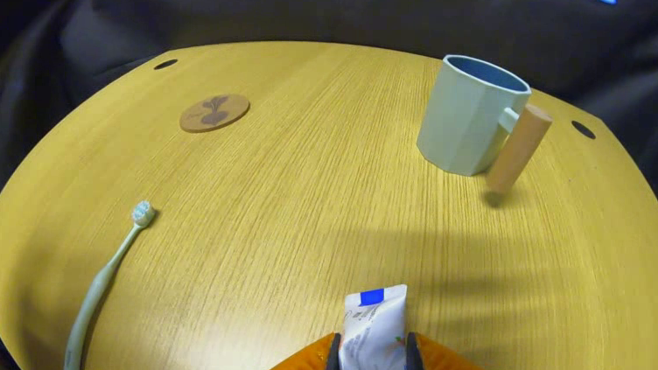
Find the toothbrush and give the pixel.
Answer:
(89,306)

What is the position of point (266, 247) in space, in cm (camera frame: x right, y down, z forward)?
(-4.2, 4.6, 17.7)

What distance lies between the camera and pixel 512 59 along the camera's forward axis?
442mm

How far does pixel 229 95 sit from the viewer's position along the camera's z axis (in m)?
0.331

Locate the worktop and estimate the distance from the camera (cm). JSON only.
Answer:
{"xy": [303, 209], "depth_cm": 20.0}

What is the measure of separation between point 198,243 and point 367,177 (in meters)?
0.141

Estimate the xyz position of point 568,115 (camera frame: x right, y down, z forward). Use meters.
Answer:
(0.442, -0.180, 0.376)

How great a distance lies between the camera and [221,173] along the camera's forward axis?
0.751 ft

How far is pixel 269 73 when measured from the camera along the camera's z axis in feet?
1.264

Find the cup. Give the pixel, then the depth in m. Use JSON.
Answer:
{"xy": [469, 116], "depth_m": 0.185}

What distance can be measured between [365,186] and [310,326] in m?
0.124

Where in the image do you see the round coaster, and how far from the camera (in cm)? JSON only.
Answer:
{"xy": [214, 113], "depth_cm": 29.8}

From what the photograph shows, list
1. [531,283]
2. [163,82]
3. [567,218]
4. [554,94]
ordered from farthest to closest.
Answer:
1. [554,94]
2. [163,82]
3. [567,218]
4. [531,283]

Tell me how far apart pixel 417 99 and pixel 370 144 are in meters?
0.133

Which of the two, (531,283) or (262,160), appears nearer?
(531,283)

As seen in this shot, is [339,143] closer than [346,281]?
No

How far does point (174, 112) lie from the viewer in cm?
31.4

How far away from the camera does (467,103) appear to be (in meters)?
0.180

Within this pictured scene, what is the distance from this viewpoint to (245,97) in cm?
32.7

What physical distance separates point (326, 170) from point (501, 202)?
0.501 ft

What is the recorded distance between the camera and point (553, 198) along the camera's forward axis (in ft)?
0.696
